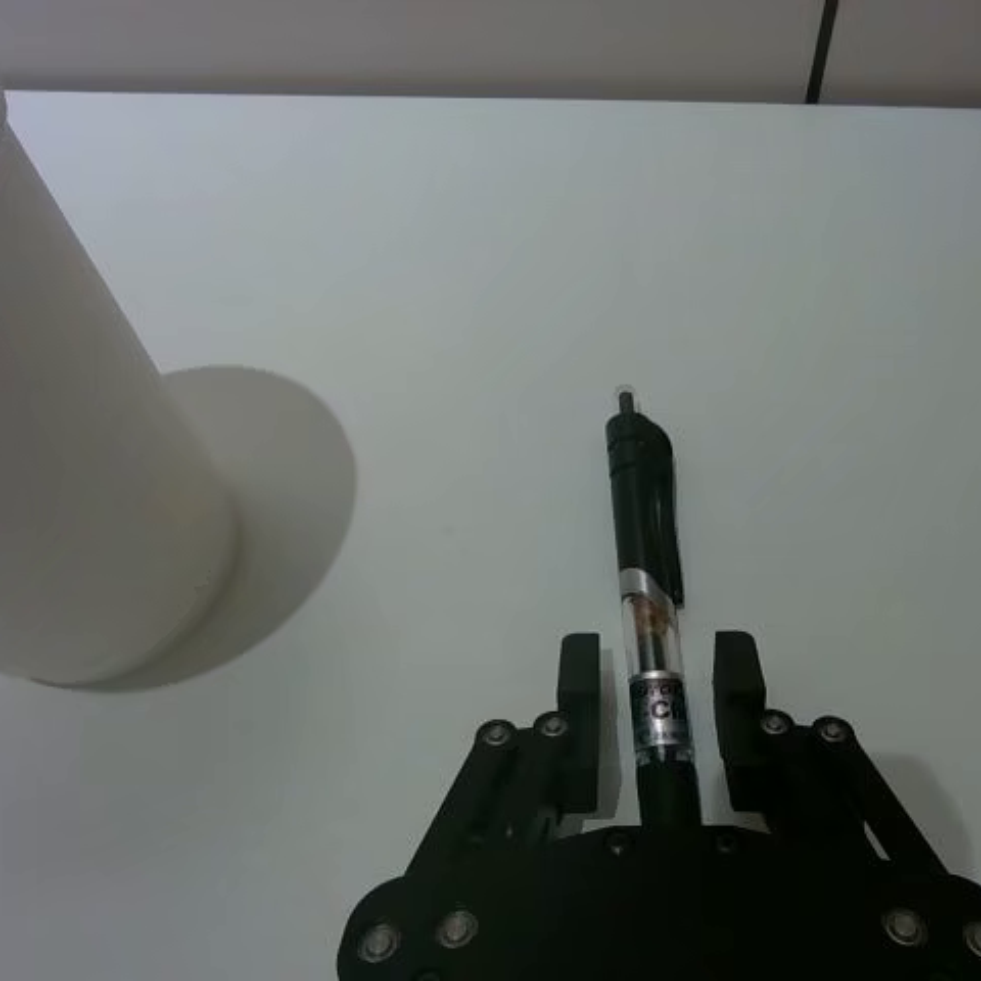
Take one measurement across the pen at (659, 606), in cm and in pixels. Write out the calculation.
Actual span ≈ 1.3 cm
Opposite edges: (624, 609), (679, 605)
Span in the image = sqrt((679 - 624)^2 + (609 - 605)^2) = 55 px
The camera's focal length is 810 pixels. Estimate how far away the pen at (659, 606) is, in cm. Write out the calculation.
Distance from the camera = focal length * actual span / span in the image = 810 * 1.3 / 55 = 19.1 cm
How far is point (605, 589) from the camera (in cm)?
19.4
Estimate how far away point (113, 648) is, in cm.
17.3
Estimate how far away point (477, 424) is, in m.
0.22
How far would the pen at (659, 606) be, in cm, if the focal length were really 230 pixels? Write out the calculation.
Distance from the camera = focal length * actual span / span in the image = 230 * 1.3 / 55 = 5.4 cm
